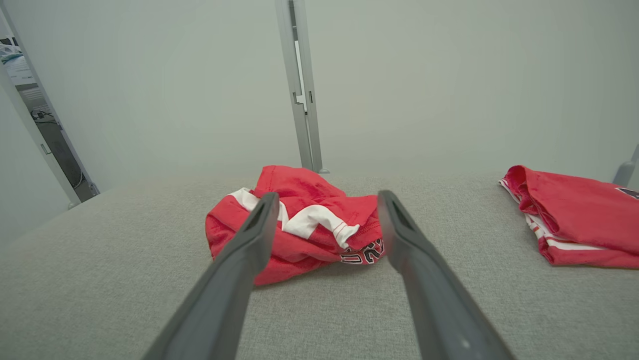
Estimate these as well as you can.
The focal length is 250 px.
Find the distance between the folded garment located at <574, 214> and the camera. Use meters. 0.279 meters
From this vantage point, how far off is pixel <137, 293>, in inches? 11.0 inches
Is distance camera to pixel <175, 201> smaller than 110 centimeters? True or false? true
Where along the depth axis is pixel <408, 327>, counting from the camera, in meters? 0.212 meters
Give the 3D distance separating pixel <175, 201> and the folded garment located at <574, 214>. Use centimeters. 60.6 centimeters
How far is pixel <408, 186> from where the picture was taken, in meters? 0.431 meters
